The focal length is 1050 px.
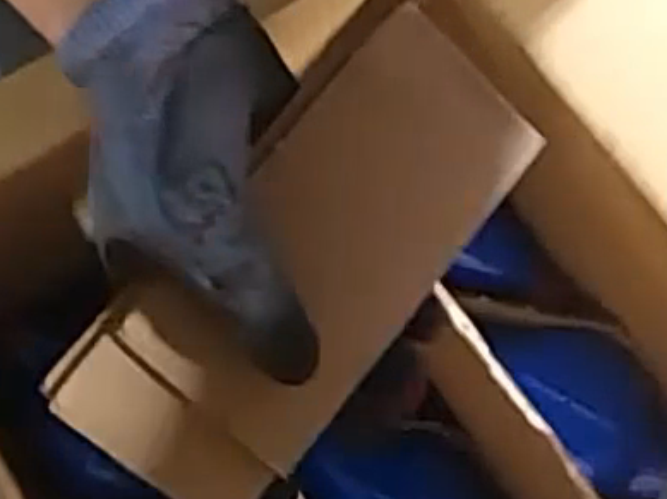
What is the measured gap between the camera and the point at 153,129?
309 mm

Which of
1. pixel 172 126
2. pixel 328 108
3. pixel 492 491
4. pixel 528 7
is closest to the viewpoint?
pixel 172 126

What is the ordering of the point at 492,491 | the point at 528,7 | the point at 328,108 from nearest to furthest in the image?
the point at 328,108 < the point at 528,7 < the point at 492,491

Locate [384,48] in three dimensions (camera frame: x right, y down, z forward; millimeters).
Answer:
(17, -68, 356)

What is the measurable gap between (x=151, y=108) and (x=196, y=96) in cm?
1.3

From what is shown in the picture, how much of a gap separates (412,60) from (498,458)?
217 mm

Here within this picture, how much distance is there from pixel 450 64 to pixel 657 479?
0.242 meters

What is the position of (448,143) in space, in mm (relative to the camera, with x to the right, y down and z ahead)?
(39, -36, 360)

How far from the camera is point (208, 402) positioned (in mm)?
332

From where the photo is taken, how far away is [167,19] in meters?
0.317

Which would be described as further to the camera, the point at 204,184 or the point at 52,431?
the point at 52,431

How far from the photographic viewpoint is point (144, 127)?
310 mm

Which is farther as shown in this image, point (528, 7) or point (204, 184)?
point (528, 7)

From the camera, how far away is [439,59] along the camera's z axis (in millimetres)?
363

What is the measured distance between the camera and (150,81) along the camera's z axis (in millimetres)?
311

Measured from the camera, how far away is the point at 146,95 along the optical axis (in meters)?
0.311

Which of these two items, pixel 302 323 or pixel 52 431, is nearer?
pixel 302 323

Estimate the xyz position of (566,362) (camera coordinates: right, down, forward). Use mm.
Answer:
(112, 54, 504)

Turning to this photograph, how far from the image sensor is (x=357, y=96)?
1.146 ft

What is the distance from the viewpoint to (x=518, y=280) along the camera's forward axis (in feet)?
1.747

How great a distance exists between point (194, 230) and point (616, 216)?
0.680 ft

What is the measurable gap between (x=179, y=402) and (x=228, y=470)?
0.028m

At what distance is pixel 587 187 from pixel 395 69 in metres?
0.131
